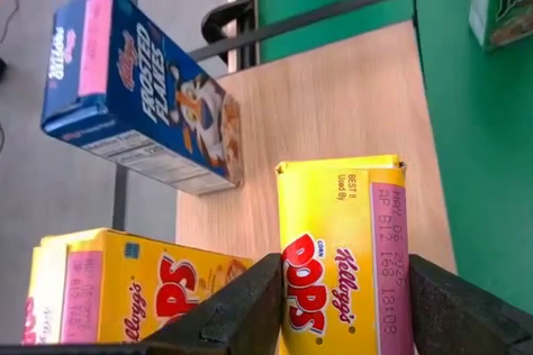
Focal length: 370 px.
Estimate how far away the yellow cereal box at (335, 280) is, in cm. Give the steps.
Real size ≈ 3.2 cm
Opposite edges: (284, 281), (407, 279)
Size in pixels = √((407 - 284)² + (281 - 279)²) = 123 px
Depth = focal length × real size / size in pixels = 370 × 3.2 / 123 = 9.6 cm
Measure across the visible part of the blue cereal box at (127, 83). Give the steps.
Real size ≈ 12.1 cm
Opposite edges: (50, 51), (238, 130)
Size in pixels = √((238 - 50)² + (130 - 51)²) = 204 px
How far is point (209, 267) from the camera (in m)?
0.203
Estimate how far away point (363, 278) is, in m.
0.092
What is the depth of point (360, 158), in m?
0.104
